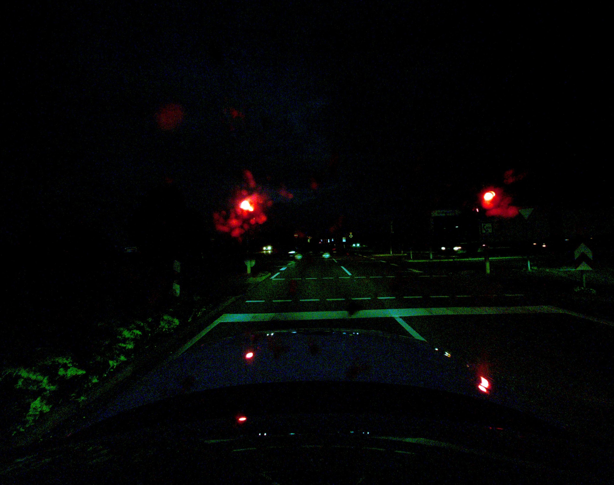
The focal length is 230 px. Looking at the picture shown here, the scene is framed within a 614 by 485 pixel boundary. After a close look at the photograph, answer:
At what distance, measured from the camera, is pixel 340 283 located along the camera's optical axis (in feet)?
27.9

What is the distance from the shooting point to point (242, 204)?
10.5 metres

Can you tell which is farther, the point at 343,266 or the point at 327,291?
the point at 343,266

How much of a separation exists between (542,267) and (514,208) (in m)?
3.93

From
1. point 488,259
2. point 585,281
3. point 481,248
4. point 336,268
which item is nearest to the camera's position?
point 585,281

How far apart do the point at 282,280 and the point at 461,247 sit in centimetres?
1984

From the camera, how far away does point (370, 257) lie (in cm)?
2253

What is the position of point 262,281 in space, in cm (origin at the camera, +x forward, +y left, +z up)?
(943, 200, -162)

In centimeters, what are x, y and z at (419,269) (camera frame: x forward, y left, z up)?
(1244, -587, -152)

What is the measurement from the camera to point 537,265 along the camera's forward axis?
12454 mm

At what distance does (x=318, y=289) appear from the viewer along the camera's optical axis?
24.6 ft

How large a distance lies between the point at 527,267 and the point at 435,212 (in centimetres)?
689

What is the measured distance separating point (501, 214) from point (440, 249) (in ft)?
29.8

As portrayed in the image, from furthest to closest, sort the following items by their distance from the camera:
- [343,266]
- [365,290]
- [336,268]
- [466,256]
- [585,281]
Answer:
[466,256]
[343,266]
[336,268]
[585,281]
[365,290]

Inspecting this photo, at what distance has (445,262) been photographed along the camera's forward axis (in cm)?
1534

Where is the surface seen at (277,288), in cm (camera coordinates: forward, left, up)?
(767, 113, -157)

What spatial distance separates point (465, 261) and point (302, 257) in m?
12.8

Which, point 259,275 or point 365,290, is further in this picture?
point 259,275

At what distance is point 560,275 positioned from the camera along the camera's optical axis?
29.6ft

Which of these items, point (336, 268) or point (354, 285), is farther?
point (336, 268)

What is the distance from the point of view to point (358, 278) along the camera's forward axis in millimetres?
9381

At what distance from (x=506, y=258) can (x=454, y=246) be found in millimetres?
6061

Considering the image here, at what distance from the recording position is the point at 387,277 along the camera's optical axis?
9656mm
